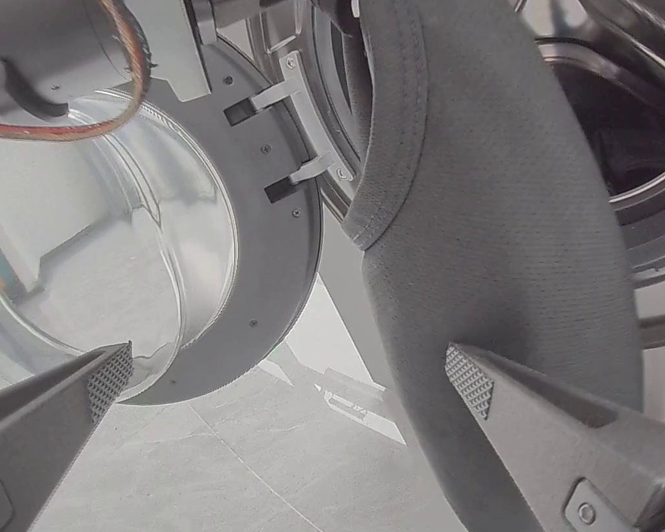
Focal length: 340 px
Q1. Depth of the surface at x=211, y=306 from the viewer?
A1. 332 mm

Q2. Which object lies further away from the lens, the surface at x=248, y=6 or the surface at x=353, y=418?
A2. The surface at x=353, y=418

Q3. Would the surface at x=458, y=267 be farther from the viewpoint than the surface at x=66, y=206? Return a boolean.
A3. False

